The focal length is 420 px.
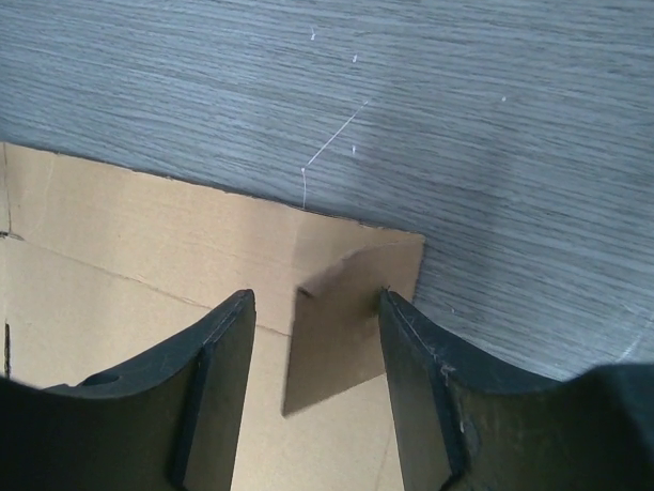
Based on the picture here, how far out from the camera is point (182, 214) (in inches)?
8.10

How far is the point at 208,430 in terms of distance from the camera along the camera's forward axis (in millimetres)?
89

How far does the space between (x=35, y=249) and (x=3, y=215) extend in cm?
3.5

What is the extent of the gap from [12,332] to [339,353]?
24.7 centimetres

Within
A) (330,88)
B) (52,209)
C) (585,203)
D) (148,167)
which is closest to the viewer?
(585,203)

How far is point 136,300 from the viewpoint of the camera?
8.90 inches

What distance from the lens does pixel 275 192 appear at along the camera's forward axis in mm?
184

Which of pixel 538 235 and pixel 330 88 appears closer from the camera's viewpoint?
pixel 538 235

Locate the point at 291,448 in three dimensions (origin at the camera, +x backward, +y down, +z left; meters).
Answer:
(-0.200, 0.098, 0.017)

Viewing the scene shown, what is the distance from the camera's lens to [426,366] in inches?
3.20

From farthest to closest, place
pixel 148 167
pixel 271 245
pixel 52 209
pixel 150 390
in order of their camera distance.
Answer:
pixel 52 209
pixel 148 167
pixel 271 245
pixel 150 390

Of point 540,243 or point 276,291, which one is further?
point 276,291

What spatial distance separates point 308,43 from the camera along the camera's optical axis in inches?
6.68

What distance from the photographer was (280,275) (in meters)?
0.189

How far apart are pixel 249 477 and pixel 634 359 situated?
0.587 ft

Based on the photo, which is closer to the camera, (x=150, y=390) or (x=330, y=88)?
(x=150, y=390)

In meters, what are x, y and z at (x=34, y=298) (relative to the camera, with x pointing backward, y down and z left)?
(-0.261, 0.034, 0.186)

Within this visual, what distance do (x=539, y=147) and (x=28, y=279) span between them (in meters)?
0.292

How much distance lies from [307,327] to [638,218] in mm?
114

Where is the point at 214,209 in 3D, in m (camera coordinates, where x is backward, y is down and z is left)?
(-0.198, -0.017, 0.053)

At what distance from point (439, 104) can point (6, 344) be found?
313 millimetres

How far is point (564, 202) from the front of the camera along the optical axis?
0.143m

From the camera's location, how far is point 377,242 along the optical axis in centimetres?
16.9
